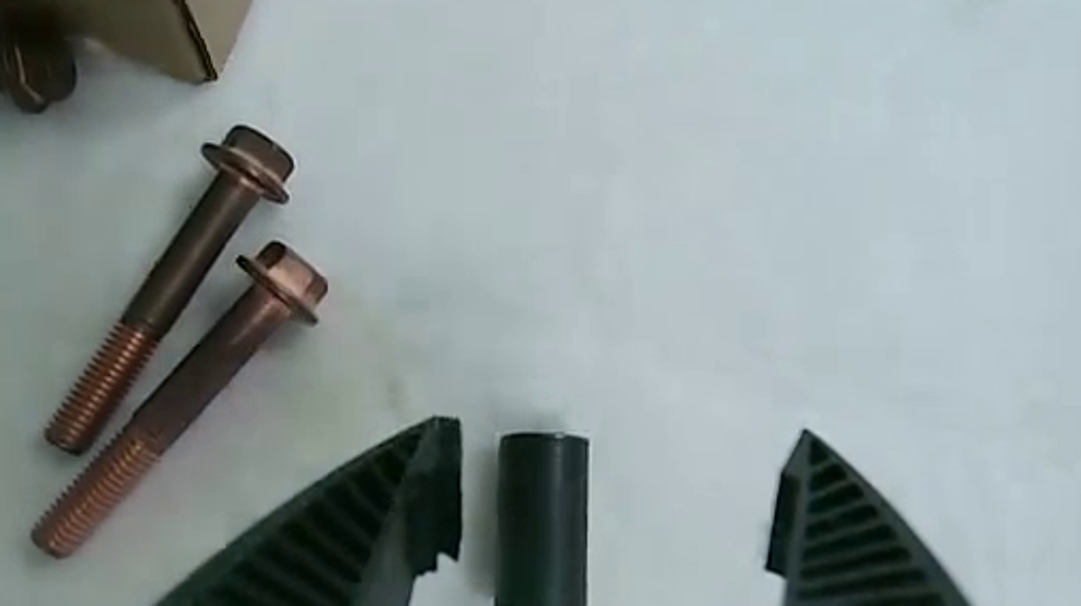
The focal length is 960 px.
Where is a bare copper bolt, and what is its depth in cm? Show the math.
Pixel: (288, 290)
Edges: (89, 537), (300, 260)
Span in pixels = sqrt((300 - 89)^2 + (537 - 260)^2) = 348 px
Actual span: about 6.8 cm
Distance = focal length * actual span / span in pixels = 960 * 6.8 / 348 = 18.8 cm
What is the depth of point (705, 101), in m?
0.223
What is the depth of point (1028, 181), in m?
0.223
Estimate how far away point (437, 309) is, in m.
0.205
